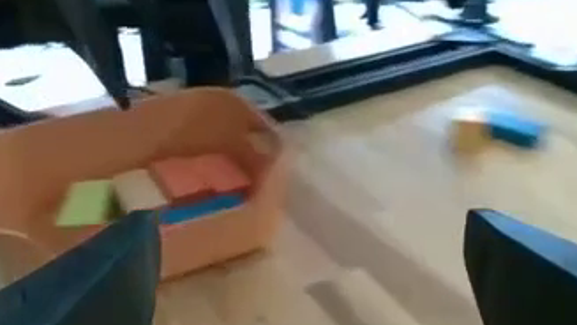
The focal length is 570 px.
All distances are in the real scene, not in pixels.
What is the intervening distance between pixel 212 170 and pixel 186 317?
0.13 meters

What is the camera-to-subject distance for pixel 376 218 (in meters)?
0.45

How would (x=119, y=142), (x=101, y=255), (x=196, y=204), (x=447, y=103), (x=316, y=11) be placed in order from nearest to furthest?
(x=101, y=255) < (x=196, y=204) < (x=119, y=142) < (x=447, y=103) < (x=316, y=11)

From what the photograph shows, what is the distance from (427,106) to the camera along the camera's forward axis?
2.053 feet

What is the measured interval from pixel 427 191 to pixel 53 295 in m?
0.44

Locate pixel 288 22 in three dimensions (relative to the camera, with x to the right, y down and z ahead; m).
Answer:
(-0.004, -0.691, 2.803)

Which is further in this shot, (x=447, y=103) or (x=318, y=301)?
(x=447, y=103)

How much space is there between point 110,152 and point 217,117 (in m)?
0.09

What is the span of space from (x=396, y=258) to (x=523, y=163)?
0.18 m

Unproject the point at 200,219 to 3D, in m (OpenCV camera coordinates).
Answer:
(-0.057, 0.037, 0.372)

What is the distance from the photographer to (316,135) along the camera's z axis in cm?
57.6

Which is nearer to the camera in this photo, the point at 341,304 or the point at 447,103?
the point at 341,304

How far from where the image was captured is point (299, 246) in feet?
1.40

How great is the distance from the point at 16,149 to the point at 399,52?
465mm

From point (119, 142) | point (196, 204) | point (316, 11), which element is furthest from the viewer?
point (316, 11)

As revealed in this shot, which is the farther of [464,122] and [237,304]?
[464,122]

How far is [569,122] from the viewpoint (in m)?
0.58

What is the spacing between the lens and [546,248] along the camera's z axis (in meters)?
0.09

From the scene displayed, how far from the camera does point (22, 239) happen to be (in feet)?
1.05

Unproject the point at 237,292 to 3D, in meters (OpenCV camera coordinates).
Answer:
(-0.035, 0.085, 0.385)

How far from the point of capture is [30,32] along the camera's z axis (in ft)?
0.84

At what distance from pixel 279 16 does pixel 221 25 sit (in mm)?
2651

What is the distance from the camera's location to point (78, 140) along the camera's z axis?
17.60 inches
